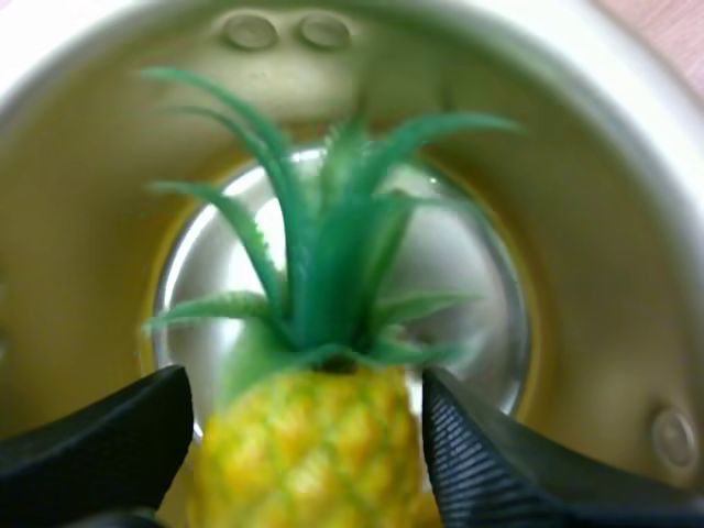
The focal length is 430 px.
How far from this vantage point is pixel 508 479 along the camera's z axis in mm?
64

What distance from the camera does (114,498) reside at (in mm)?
80

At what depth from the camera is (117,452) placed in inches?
3.17

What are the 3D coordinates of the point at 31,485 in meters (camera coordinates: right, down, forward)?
(-0.047, 0.032, 0.062)

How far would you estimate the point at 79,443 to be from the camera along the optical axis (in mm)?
71

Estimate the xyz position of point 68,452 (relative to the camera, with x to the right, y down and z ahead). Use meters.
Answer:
(-0.047, 0.030, 0.069)

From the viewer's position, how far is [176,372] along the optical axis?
0.340 ft

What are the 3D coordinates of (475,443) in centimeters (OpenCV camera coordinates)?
(2.2, 3.2, 7.7)

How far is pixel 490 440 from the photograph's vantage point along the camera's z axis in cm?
7.2

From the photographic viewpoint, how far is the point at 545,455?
67 mm

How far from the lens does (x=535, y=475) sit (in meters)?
0.06

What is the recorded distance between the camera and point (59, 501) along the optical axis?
67 mm
